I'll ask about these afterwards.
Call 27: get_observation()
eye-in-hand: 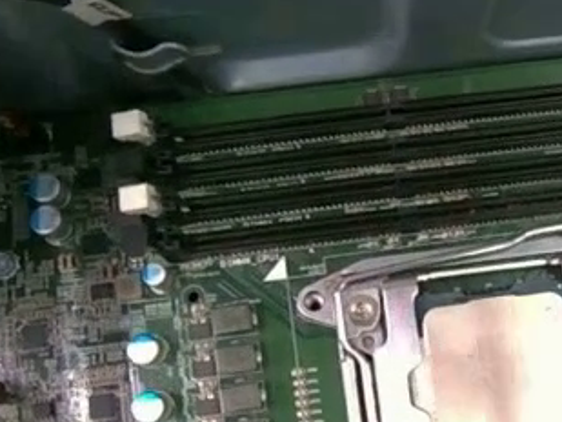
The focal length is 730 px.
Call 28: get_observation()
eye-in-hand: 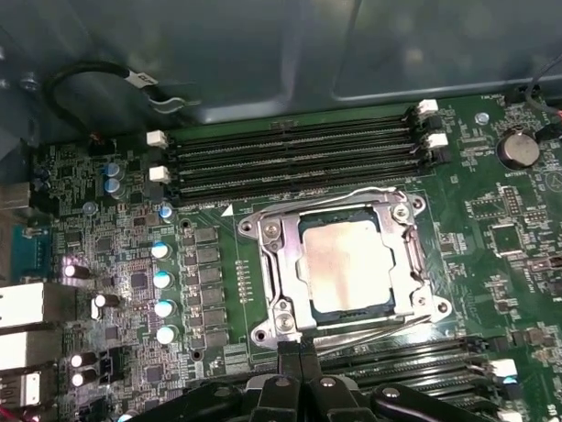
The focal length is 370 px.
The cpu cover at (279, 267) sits 18.4 cm from the camera.
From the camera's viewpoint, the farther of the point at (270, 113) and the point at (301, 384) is the point at (270, 113).
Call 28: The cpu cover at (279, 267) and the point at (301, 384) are 7.2 cm apart.
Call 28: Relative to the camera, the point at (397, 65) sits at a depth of 18.6 cm.
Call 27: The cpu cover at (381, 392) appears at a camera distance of 18.2 cm.
